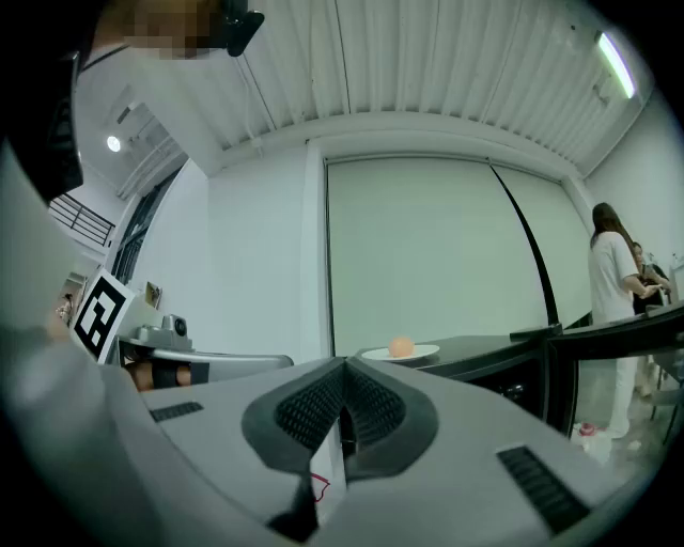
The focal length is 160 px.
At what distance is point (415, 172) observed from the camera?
3.895 ft

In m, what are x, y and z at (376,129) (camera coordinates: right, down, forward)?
(0.300, -1.291, 1.143)

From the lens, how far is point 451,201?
42.05 inches

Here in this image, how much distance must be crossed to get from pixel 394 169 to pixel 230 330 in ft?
5.666

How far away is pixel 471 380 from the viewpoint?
0.580ft

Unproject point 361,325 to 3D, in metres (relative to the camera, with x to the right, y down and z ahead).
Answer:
(0.104, 0.288, 0.874)

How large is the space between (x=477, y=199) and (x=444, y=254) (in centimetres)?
69.9

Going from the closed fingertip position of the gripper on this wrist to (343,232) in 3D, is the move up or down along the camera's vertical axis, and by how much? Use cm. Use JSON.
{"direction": "up", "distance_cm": 33.5}

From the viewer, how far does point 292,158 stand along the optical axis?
47.15 inches

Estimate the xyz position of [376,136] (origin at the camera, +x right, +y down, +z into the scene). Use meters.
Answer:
(0.294, -1.207, 1.144)

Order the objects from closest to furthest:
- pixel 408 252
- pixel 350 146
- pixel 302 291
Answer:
1. pixel 302 291
2. pixel 408 252
3. pixel 350 146

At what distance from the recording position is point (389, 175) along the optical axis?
1.197 metres

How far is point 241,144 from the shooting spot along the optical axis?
125.4 centimetres

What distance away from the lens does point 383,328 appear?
85.6 cm

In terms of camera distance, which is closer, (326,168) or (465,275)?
(465,275)

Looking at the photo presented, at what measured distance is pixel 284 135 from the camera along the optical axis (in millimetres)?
1185

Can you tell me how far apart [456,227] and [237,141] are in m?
2.226

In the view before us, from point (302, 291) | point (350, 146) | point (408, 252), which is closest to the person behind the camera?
point (302, 291)

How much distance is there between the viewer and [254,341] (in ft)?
2.588

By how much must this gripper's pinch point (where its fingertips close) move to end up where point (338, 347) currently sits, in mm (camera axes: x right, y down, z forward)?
(-20, 354, 734)

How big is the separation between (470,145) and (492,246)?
110.3 cm

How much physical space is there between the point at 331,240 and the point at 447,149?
148.8 cm

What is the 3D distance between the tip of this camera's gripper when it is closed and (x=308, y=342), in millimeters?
658

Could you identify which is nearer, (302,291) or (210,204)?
(302,291)

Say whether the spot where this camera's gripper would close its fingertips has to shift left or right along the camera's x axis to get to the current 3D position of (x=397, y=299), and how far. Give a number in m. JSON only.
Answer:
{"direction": "right", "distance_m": 0.318}

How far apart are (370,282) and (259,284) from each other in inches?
25.96
